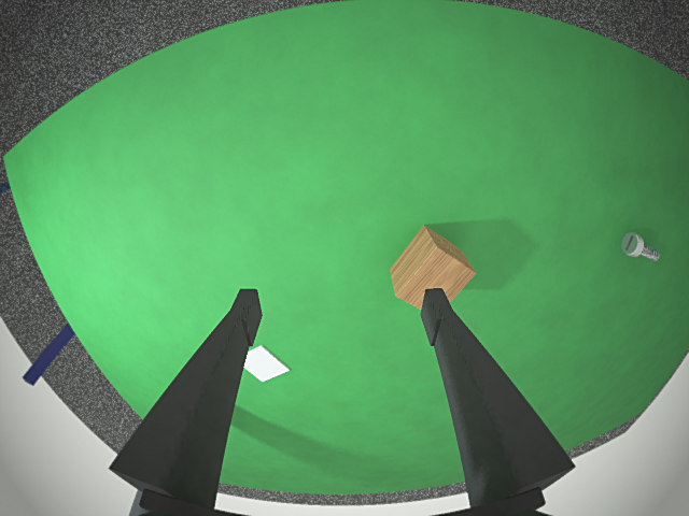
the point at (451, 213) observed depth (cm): 25.4
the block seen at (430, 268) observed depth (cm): 22.9
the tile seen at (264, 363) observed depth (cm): 35.1
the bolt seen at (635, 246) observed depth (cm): 23.2
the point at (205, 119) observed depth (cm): 21.6
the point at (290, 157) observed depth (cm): 23.4
